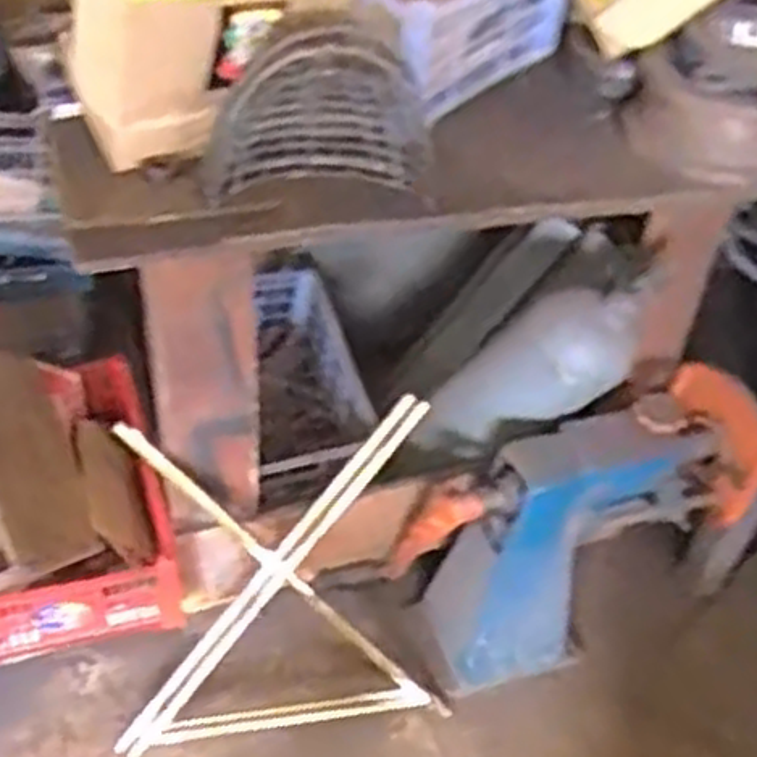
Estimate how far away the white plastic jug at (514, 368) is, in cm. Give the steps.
Edges: (410, 439), (640, 292)
Actual size ≈ 38.5 cm
Size in the image = √((640 - 410)² + (439 - 292)²) = 273 px
Focal length ≈ 1020 px
Distance from the camera = focal length · actual size / size in the image = 1020 · 38.5 / 273 = 143.8 cm
